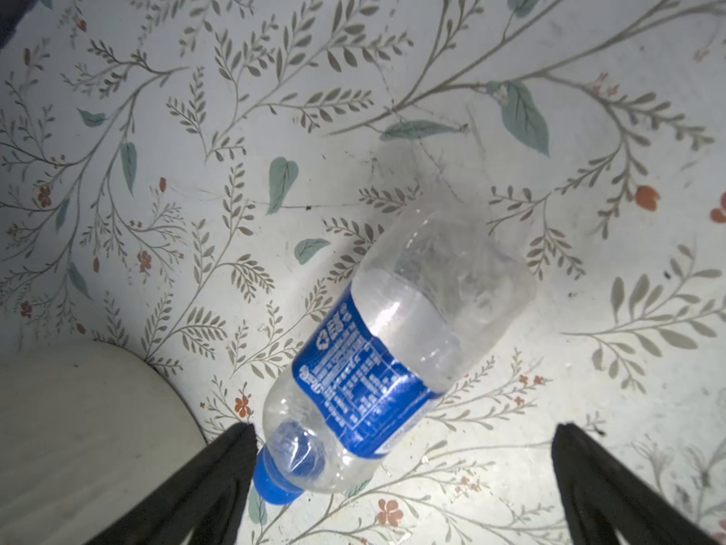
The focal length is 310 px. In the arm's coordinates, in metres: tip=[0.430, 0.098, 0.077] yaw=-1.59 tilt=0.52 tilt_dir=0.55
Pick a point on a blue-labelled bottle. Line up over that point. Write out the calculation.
Blue-labelled bottle: pixel (362, 349)
Spot straight below the gripper: (411, 421)
Error right in the picture ≈ -0.016 m
Error up in the picture ≈ 0.024 m
Picture right, in the arm's axes = (cos(yaw), sin(yaw)) = (cos(-1.59), sin(-1.59)) = (-0.019, -1.000)
Picture up, in the arm's axes = (-sin(yaw), cos(yaw)) = (1.000, -0.019)
Move = error right × picture right + error up × picture up = -0.016 × (-0.019, -1.000) + 0.024 × (1.000, -0.019) = (0.024, 0.016) m
Goal = tip + move = (0.430, 0.098) + (0.024, 0.016) = (0.454, 0.114) m
Length of the move = √(0.024² + 0.016²) = 0.029 m
Lined up before moving (within 0.02 m)? 0.029 ≥ 0.02, so no
